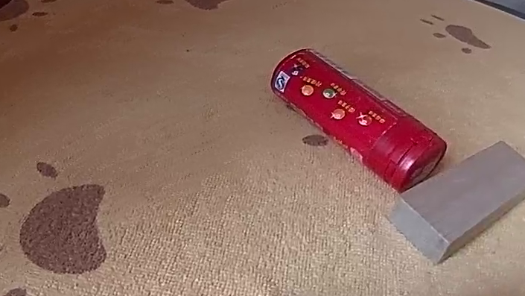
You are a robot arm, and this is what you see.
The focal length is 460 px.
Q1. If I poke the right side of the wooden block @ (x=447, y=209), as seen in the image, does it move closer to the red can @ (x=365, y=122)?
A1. Yes.

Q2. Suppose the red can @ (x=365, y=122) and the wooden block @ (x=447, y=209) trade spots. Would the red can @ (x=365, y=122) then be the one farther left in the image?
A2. No.

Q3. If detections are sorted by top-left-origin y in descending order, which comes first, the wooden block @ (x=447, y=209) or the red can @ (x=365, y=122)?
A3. The wooden block.

